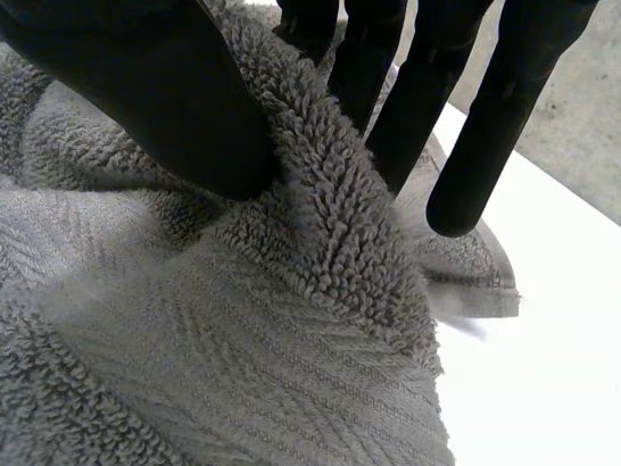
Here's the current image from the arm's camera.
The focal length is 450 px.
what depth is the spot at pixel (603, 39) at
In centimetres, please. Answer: 56.0 centimetres.
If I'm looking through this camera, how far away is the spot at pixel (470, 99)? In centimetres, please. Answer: 67.4 centimetres.
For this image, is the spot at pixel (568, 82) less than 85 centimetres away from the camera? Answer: Yep.
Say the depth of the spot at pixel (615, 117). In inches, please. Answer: 22.7 inches.
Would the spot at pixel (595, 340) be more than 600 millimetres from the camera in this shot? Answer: Nope.
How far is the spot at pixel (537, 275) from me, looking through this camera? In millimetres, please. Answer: 364 millimetres.
